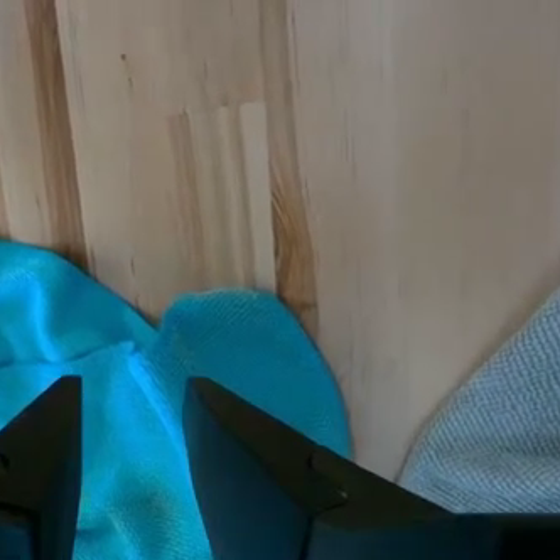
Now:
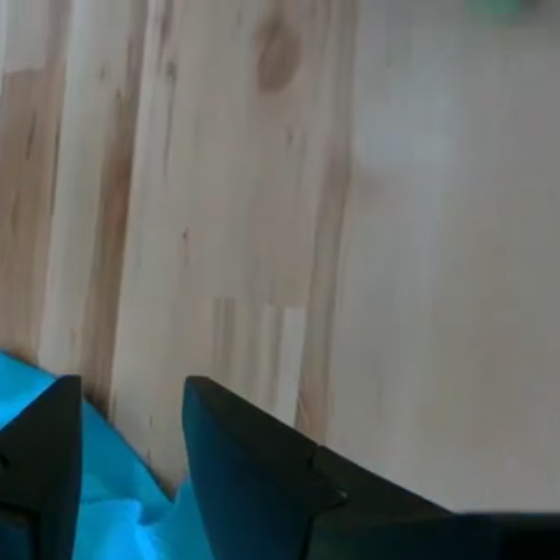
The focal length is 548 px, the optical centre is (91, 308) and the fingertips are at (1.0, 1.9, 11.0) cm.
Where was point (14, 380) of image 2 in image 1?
out of view
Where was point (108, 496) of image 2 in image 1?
[105, 345]
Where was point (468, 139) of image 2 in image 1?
out of view
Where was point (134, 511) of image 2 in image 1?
[127, 350]
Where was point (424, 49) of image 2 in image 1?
out of view
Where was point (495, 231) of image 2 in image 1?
out of view
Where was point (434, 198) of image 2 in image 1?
out of view
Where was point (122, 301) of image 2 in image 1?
[75, 149]
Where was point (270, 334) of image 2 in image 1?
[231, 139]
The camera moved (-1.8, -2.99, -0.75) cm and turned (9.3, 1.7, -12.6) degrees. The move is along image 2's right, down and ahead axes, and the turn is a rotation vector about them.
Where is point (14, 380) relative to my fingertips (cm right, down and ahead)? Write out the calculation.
Match in image 1: out of view, so can't triangulate
Estimated depth ~ 29.2 cm
Right of the camera = (x - centre x) * depth / focal length = (14 - 91) * 29.2 / 548 = -4.1 cm
Down from the camera = (y - centre y) * depth / focal length = (380 - 308) * 29.2 / 548 = 3.8 cm
From the fingertips = (right, down, depth) - fingertips = (-4.1, 3.8, 29.2) - (1.0, 1.9, 11.0) = (-5.1, 1.9, 18.2) cm
Between the fingers? no
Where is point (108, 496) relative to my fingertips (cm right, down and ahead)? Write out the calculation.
Match in image 1: (105, 345)
Lens distortion: small
With the camera's turn undone = (105, 345) rotated by (-9.3, -1.7, 12.6) degrees = (70, 436)
Shift in y = 436 - 496 = -60 px
Pixels from centre = 436 - 308 = 128 px
Depth = (focal length * move down - pixels from centre * move ahead) / shift = (548 * (-2.99) - 128 * (-0.75)) / (-60) = (-1638.52 - (-96)) / (-60) = -1542.52 / (-60) = 25.7 cm
Right of the camera = (x - centre x) * depth / focal length = (108 - 91) * 25.7 / 548 = 0.8 cm
Down from the camera = (y - centre y) * depth / focal length = (496 - 308) * 25.7 / 548 = 8.8 cm
From the fingertips = (right, down, depth) - fingertips = (0.8, 8.8, 25.7) - (1.0, 1.9, 11.0) = (-0.2, 6.9, 14.7) cm
Between the fingers? no
